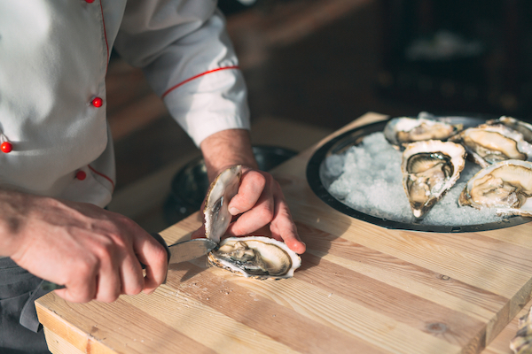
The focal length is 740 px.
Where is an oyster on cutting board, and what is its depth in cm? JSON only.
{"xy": [242, 247], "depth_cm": 75.8}
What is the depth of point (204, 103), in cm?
91.4
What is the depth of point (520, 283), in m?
0.697
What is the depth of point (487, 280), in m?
0.707
